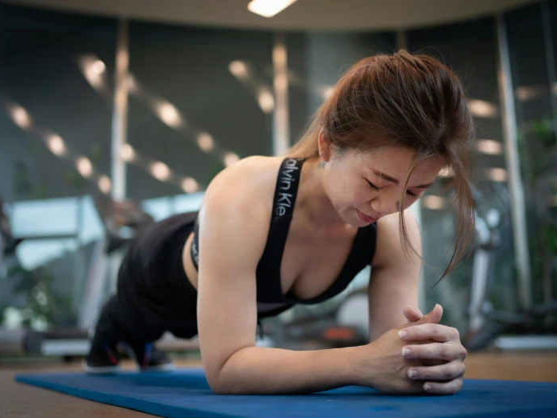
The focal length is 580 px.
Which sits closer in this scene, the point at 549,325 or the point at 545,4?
the point at 549,325

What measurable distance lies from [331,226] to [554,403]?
0.58m

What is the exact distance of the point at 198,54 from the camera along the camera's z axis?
19.6 ft

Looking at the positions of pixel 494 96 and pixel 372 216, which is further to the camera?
pixel 494 96

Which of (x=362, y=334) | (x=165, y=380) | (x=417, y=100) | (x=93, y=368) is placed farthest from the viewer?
(x=362, y=334)

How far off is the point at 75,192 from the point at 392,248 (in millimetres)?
4526

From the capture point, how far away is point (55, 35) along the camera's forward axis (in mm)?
5677

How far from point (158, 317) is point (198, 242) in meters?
0.50

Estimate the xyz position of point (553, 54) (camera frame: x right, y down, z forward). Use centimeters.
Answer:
(259, -145, 542)

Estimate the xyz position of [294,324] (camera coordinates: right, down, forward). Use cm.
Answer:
(15, 102, 509)

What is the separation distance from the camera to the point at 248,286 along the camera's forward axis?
43.2 inches

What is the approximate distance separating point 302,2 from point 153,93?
1718mm

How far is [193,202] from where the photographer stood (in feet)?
18.3

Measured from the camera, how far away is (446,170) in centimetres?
112

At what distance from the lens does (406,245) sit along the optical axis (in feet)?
4.13

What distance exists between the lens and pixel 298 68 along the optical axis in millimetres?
5976

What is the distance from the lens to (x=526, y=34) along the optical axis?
5.58 metres

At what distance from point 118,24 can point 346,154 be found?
537cm

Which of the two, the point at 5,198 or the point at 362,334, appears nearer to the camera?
the point at 362,334

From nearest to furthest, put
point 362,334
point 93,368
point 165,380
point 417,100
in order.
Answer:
point 417,100 → point 165,380 → point 93,368 → point 362,334

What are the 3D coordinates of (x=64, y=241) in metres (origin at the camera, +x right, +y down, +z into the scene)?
(-1.95, 0.29, 5.24)

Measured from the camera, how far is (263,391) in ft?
3.50

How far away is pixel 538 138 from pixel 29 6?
16.3ft
